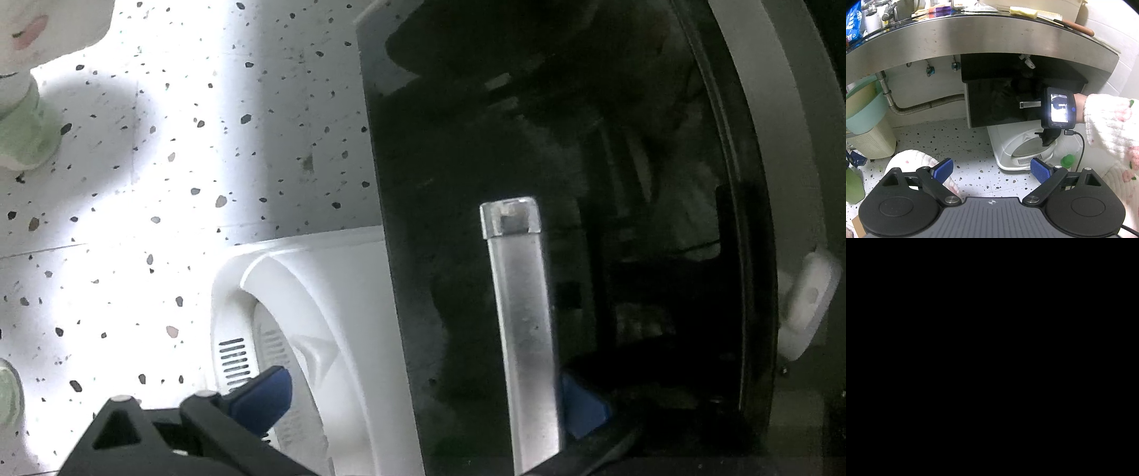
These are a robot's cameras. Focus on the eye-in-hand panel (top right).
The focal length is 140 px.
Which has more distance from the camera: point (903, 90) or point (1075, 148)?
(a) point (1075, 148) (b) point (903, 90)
(b) point (903, 90)
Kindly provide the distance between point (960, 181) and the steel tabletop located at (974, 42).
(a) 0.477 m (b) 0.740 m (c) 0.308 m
(b) 0.740 m
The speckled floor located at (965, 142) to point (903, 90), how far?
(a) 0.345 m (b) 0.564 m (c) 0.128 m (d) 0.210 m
(b) 0.564 m
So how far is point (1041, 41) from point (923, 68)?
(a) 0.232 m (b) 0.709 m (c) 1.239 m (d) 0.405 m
(b) 0.709 m
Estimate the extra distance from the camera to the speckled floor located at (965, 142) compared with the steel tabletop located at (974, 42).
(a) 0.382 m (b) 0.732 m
(b) 0.732 m
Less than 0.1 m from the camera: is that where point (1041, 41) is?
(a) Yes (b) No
(b) No
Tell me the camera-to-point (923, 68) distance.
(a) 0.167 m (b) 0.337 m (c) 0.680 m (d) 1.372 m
(c) 0.680 m
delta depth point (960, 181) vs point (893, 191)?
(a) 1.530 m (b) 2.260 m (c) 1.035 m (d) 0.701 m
(d) 0.701 m
